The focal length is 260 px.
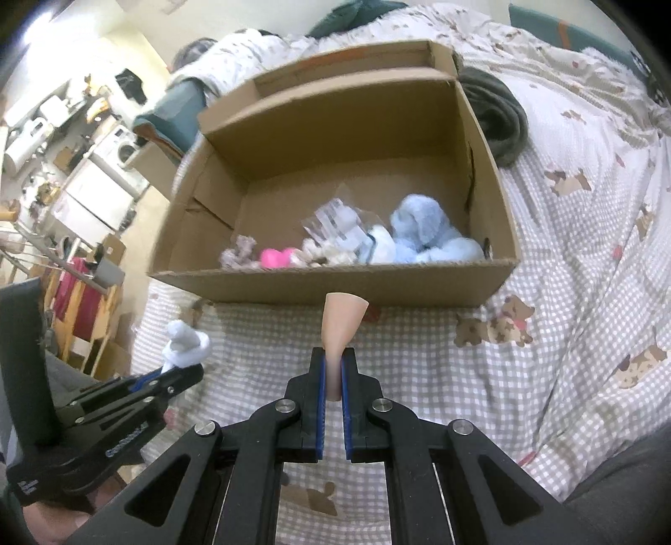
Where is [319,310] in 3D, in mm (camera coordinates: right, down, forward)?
(-12, 17, 226)

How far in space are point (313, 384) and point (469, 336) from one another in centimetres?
13.6

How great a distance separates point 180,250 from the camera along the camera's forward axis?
229mm

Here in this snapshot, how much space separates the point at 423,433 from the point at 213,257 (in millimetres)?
282

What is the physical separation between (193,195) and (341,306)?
220mm

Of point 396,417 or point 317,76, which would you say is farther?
point 317,76

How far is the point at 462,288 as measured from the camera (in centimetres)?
14.5

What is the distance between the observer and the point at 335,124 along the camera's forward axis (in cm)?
22.8

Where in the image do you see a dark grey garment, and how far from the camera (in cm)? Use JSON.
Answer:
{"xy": [499, 118], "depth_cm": 20.0}

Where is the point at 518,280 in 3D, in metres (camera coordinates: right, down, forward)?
(0.159, -0.009, 0.181)

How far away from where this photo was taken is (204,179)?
25.2 cm

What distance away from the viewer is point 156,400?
0.115m

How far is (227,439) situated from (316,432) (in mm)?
28

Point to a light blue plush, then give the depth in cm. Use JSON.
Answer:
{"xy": [428, 237], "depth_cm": 19.4}

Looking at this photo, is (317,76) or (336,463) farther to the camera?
(317,76)

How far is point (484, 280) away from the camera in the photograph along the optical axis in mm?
130

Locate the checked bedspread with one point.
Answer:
[566, 273]

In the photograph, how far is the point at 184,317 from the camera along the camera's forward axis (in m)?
0.283

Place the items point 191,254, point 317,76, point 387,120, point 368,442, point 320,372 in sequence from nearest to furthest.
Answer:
point 368,442 < point 320,372 < point 387,120 < point 191,254 < point 317,76

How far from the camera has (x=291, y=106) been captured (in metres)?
0.207
